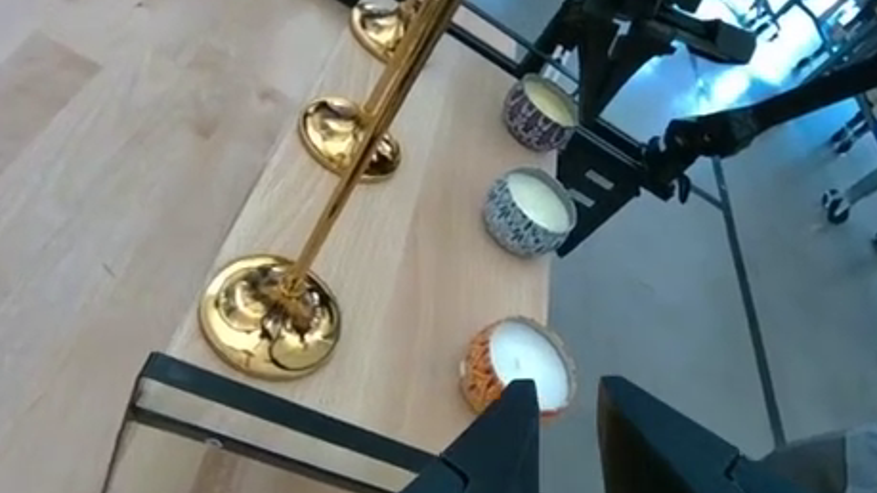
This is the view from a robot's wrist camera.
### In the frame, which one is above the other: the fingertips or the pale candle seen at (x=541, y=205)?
the pale candle seen at (x=541, y=205)

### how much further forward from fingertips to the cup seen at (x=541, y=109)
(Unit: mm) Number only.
421

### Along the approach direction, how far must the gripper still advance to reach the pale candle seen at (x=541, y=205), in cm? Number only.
32.8

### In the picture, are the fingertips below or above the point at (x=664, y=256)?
below

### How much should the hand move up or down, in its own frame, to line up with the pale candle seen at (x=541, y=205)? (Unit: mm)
35 down

